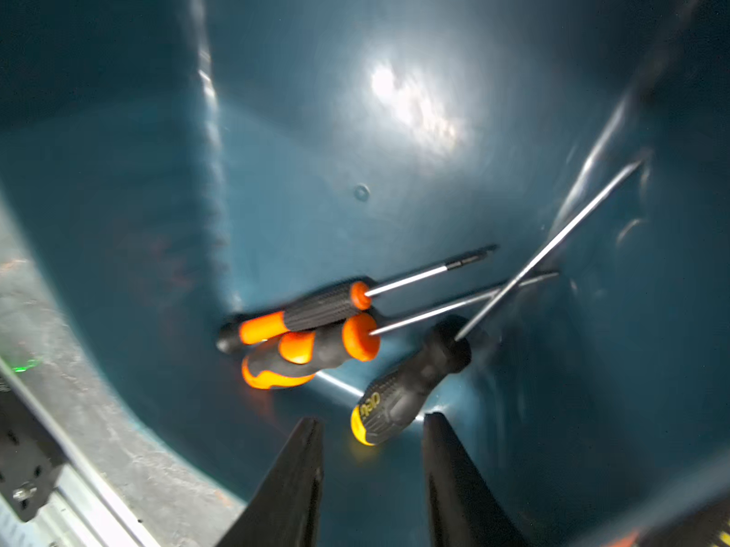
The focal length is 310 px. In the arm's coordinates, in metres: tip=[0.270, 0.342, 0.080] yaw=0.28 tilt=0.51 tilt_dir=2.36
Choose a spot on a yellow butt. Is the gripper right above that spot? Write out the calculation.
Yellow butt: pixel (358, 427)
Spot straight below the gripper: (393, 393)
Gap right in the picture ≈ -0.018 m
Gap up in the picture ≈ -0.021 m
Picture right, in the arm's axes = (cos(yaw), sin(yaw)) = (cos(0.28), sin(0.28)) = (0.961, 0.276)
Picture up, in the arm's axes = (-sin(yaw), cos(yaw)) = (-0.276, 0.961)
Move = gap right × picture right + gap up × picture up = -0.018 × (0.961, 0.276) + (-0.021) × (-0.276, 0.961) = (-0.012, -0.025) m
New position = tip + move = (0.270, 0.342) + (-0.012, -0.025) = (0.258, 0.317) m
Distance to move = √((-0.012)² + (-0.025)²) = 0.028 m
Lined up (within 0.02 m)? 0.028 ≥ 0.02, so no
